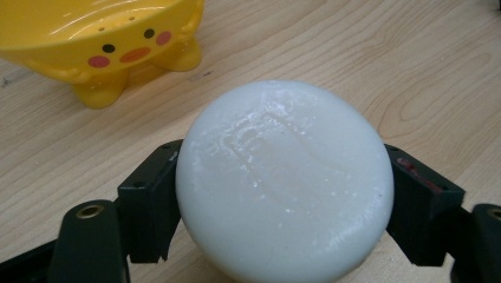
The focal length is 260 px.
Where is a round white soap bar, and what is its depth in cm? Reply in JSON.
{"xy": [284, 178], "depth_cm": 7.0}
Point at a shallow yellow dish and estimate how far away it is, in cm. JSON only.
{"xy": [78, 40], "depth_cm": 11.7}
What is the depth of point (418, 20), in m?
0.214
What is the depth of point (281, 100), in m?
0.079
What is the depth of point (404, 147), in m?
0.160
